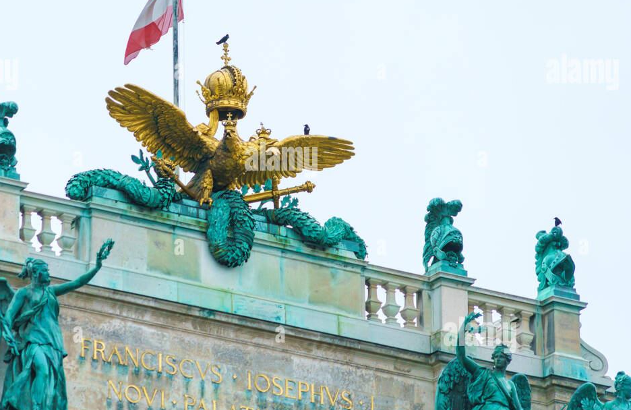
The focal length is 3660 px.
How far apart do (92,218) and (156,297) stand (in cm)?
133

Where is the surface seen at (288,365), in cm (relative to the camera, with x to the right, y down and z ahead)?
(-35, 210, 4804)

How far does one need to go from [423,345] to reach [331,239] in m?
1.89

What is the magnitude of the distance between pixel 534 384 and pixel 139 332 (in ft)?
19.5

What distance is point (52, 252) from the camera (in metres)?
46.9

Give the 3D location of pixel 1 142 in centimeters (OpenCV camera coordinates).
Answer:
(-402, -80, 4677)

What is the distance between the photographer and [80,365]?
46.4 m

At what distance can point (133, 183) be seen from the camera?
47667mm

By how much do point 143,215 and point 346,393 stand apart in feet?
11.8

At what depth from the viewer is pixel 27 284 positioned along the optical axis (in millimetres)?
46409

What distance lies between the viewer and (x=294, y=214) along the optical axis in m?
49.0

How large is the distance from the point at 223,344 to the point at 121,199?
232 cm

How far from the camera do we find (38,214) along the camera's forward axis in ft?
155

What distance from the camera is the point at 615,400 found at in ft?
158

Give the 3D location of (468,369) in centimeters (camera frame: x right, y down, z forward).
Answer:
(197, 211, 4712)

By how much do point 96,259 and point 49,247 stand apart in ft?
2.95

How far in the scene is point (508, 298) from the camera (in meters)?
50.3

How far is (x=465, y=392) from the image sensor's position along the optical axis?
47.6m
